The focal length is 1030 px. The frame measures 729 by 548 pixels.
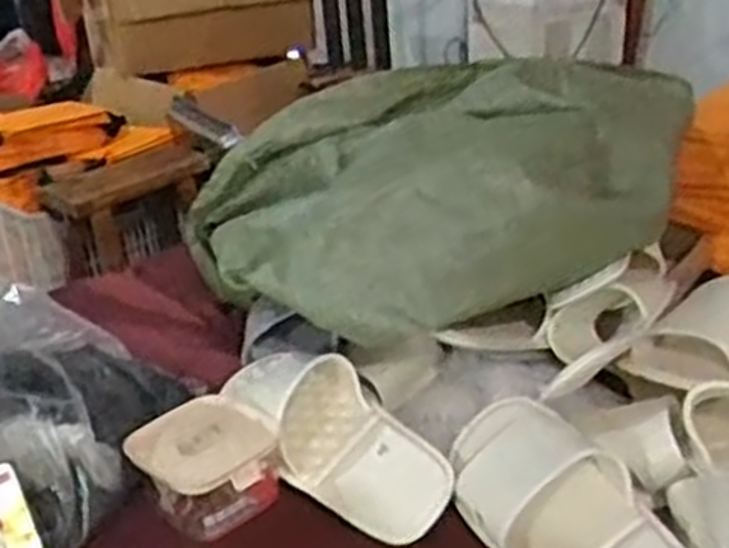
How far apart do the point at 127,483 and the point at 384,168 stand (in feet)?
1.168

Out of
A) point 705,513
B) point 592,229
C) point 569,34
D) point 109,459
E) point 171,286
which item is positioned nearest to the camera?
point 705,513

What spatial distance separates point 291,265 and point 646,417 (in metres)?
0.326

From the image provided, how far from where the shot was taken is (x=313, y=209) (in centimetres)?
89.1

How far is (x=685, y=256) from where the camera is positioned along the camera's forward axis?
1365mm

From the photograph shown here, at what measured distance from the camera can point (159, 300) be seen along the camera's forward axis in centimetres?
133.2

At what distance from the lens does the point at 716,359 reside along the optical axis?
0.957 meters

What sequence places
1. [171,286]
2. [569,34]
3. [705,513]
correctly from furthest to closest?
[569,34] → [171,286] → [705,513]

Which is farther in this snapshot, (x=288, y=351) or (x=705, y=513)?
(x=288, y=351)

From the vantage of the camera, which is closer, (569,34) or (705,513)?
(705,513)

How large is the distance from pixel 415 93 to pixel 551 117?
0.558ft

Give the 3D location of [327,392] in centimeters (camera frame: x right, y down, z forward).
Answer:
(-3.6, 11.3, 97.9)

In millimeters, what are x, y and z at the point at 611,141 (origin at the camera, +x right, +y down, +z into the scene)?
(259, -139, 1082)

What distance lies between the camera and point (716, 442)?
91.4 cm

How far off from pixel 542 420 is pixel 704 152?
530 millimetres

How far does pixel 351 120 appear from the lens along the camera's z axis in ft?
3.308

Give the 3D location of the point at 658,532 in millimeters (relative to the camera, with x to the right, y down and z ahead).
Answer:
(217, 191, 764)

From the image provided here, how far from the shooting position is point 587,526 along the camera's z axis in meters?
0.784

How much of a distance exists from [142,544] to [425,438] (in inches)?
10.29

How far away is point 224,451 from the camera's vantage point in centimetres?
87.6

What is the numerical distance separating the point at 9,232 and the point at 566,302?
2129 millimetres

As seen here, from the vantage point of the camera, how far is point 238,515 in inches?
34.02

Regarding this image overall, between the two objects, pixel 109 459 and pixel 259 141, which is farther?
pixel 259 141
